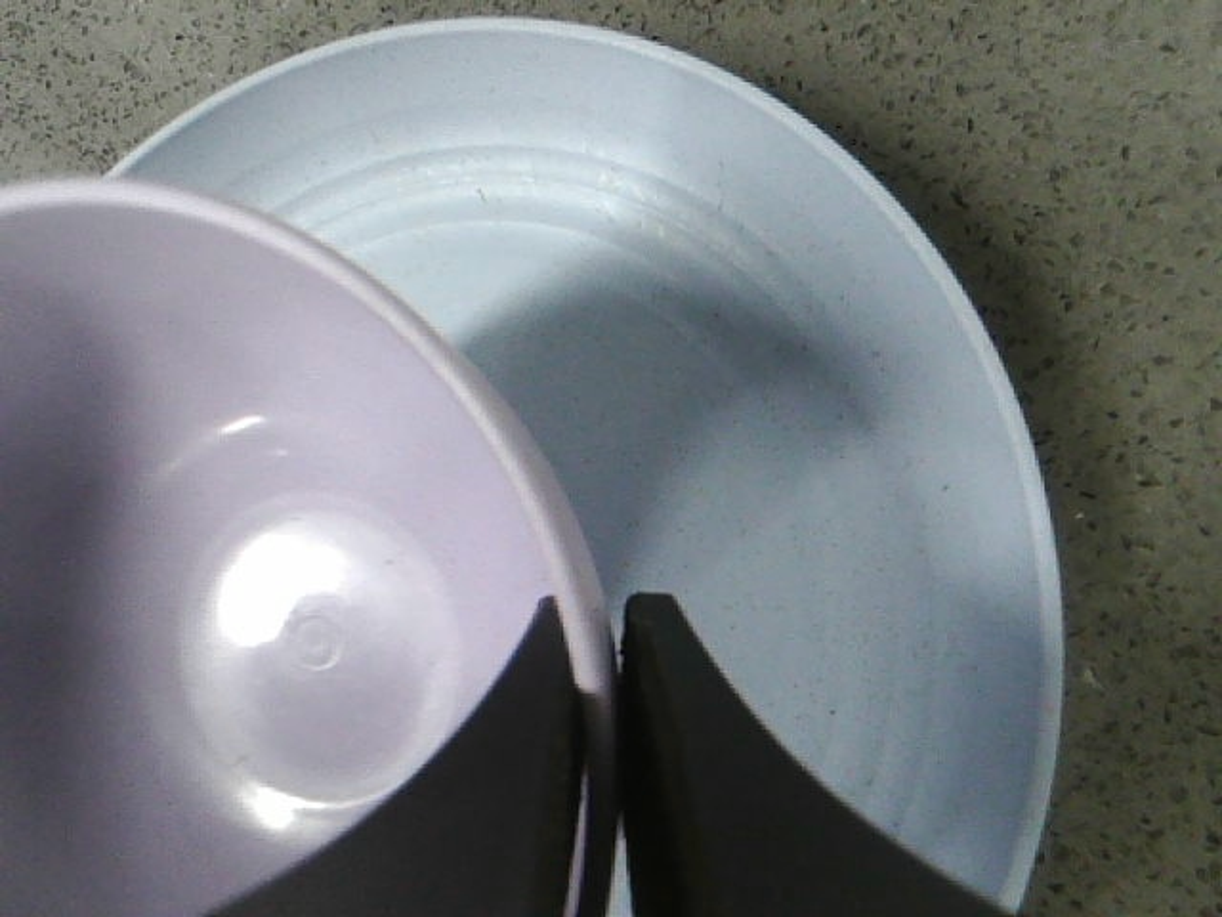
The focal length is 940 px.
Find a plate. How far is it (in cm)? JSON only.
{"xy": [753, 373], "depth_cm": 16.6}
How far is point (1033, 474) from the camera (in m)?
0.14
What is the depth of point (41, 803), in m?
0.14
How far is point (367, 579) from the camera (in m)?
0.15
